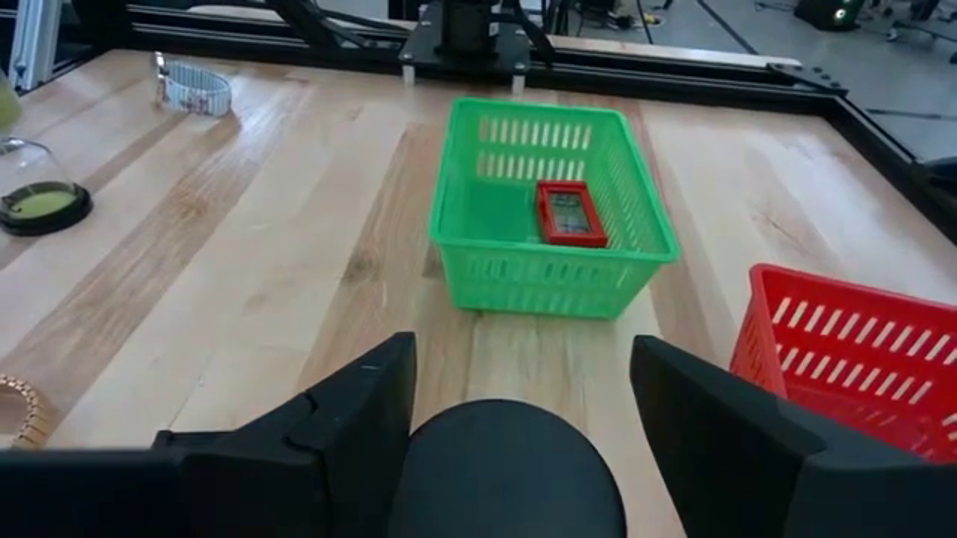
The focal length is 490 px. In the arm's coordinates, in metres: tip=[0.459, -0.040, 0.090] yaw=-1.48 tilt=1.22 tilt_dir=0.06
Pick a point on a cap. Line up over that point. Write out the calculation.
Cap: pixel (509, 467)
Where the gripper would land: below the image
Offset right in the image ≈ -0.004 m
Offset up in the image ≈ -0.024 m (measured in the arm's xy plane; from this camera angle, the point appears above the landing spot)
Image right, in the arm's axes = (cos(yaw), sin(yaw)) = (cos(-1.48), sin(-1.48)) = (0.091, -0.996)
Image up, in the arm's axes = (-sin(yaw), cos(yaw)) = (0.996, 0.091)
Move = offset right * image right + offset up * image up = -0.004 * (0.091, -0.996) + (-0.024) * (0.996, 0.091) = (-0.024, 0.002) m
Target = tip + move = (0.459, -0.040) + (-0.024, 0.002) = (0.435, -0.038) m
Distance to move = sqrt((-0.024)^2 + 0.002^2) = 0.024 m
Lined up already (within 0.02 m)? 0.024 >= 0.02, so no
